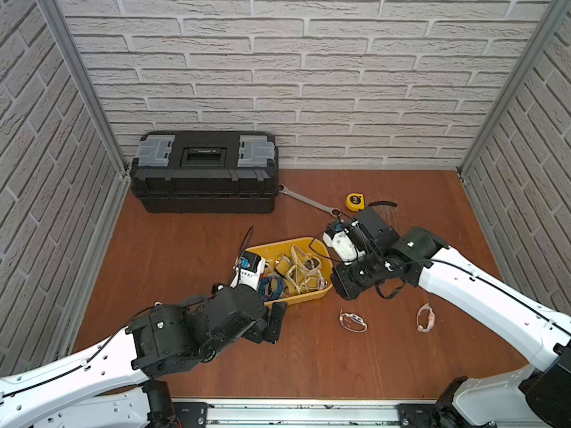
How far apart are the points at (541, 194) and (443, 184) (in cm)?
31.1
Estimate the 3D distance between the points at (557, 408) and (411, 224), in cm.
68.4
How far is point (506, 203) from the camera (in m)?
1.05
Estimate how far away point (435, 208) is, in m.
1.13
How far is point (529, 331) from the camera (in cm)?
43.8
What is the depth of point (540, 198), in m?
0.91
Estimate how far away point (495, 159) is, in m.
1.11
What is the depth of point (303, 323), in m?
0.90
